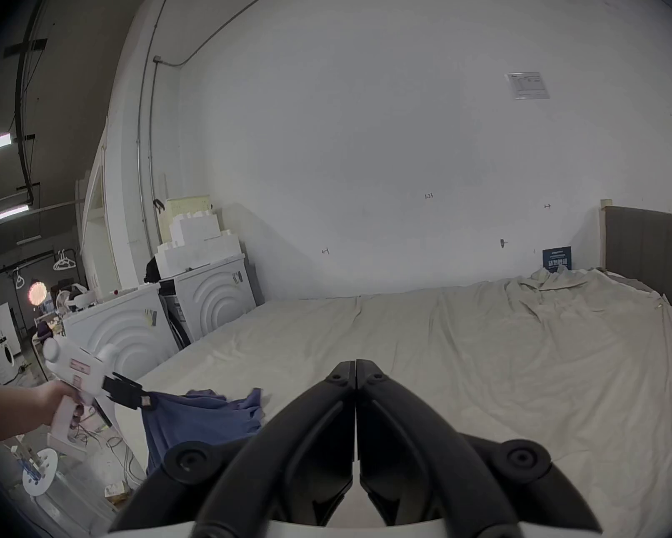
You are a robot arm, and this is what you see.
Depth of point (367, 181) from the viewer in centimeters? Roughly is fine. Estimated at 119cm.
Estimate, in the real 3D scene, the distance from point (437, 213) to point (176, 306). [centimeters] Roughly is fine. Roughly 147cm in a straight line.
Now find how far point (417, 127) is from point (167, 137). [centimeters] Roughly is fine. I'd say 232cm.
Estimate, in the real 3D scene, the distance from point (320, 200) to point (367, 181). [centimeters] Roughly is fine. Straight line: 30cm.
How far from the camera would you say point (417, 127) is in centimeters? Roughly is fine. The depth is 100cm.
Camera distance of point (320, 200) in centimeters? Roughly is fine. 134cm from the camera.
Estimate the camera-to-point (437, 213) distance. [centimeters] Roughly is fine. 108cm or so.
